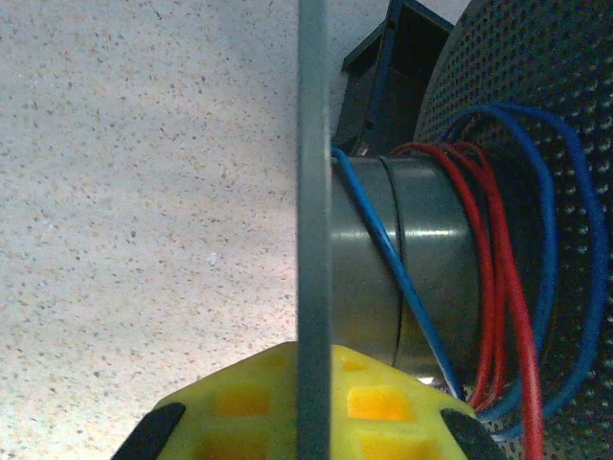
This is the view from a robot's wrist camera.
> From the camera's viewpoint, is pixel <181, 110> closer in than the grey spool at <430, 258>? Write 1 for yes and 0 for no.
0
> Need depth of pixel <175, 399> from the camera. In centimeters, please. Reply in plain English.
Pixel <175, 399> lies at roughly 6.7 cm from the camera.
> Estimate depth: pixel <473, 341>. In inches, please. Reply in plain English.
The camera is separated from pixel <473, 341> by 4.8 in.
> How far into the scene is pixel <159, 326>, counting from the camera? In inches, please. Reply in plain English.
Along the camera's viewing axis, pixel <159, 326> is 11.4 in out.
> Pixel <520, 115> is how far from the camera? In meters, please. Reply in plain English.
Relative to the camera, pixel <520, 115> sits at a depth of 0.124 m.
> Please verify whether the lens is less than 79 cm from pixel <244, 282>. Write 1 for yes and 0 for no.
1
